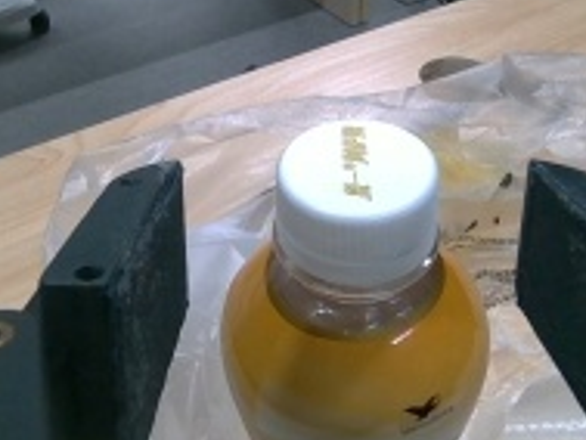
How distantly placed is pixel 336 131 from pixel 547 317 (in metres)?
0.053

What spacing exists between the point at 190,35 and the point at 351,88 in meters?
1.380

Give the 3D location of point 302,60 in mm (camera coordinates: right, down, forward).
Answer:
(6, -114, 473)

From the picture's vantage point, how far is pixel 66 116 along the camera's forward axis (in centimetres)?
148.7

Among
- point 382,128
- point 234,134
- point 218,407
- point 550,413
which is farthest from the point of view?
point 234,134

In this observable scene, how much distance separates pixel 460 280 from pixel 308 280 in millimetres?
37

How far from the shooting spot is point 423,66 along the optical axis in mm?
460

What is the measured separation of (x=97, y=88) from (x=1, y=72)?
280 millimetres

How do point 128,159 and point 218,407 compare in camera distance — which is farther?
point 128,159

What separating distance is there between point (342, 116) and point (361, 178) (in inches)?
6.67

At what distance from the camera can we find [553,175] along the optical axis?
0.098 m

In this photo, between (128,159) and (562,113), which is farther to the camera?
(562,113)

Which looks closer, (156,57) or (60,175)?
(60,175)

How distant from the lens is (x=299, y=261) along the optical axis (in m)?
0.126

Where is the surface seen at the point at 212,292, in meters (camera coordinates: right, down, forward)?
(-0.026, 0.023, 0.217)

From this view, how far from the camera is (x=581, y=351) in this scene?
8.9 cm

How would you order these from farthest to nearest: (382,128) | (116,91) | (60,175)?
(116,91) > (60,175) > (382,128)

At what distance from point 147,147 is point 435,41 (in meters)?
0.289

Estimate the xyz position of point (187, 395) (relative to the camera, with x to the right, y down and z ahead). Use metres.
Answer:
(-0.030, 0.049, 0.192)

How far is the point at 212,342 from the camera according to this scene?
0.655 ft

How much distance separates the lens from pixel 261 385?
0.137 metres

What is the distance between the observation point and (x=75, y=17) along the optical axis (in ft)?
6.022

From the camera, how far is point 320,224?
0.381 ft
